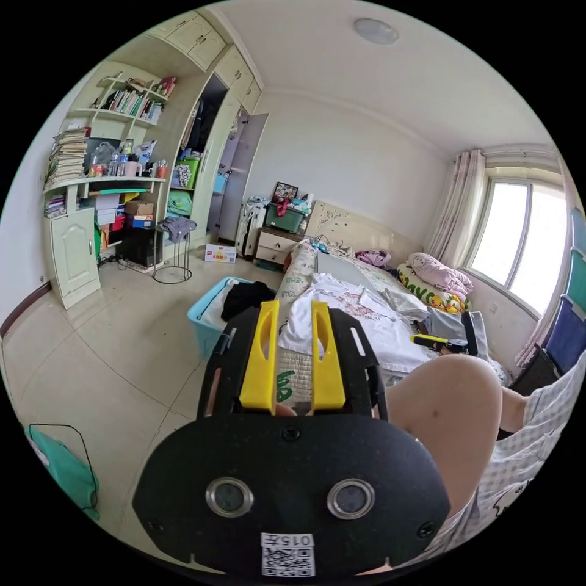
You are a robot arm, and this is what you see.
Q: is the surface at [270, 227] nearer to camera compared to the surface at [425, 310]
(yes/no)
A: No.
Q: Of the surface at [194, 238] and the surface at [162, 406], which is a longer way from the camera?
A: The surface at [194, 238].
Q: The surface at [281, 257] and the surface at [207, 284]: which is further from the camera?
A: The surface at [281, 257].
